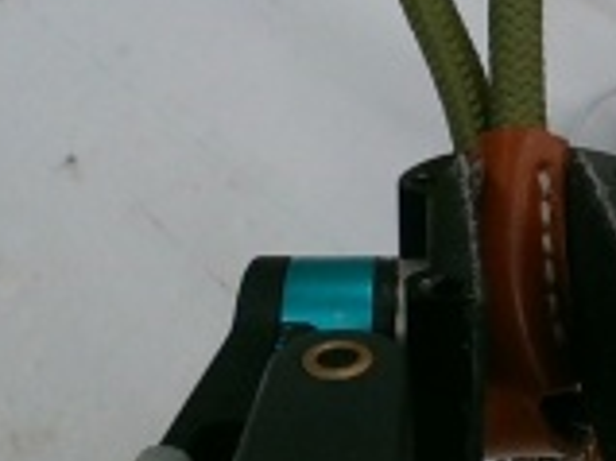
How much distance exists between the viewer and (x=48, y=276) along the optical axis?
1.133 ft

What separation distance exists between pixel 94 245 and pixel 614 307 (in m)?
0.29

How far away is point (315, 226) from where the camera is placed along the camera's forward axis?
32.0 cm

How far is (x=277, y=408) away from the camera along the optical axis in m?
0.07

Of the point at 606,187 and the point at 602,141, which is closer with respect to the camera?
the point at 606,187

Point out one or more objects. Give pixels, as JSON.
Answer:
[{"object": "keyring strap", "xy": [513, 284]}]

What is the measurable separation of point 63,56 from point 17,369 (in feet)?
0.48

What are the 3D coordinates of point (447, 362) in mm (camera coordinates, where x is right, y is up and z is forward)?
(13, -12, 78)

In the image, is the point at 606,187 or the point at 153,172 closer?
the point at 606,187

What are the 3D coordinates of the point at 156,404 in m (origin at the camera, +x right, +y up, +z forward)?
(-0.051, -0.060, 0.308)

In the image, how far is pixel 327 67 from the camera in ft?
1.15

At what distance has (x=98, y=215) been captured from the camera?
1.153ft

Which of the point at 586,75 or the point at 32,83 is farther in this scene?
the point at 32,83

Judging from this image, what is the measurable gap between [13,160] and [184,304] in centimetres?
11.1

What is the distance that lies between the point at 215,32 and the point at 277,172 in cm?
8.2

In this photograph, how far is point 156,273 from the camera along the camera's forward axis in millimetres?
332

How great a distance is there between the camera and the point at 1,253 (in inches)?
14.05

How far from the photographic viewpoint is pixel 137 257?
1.106ft
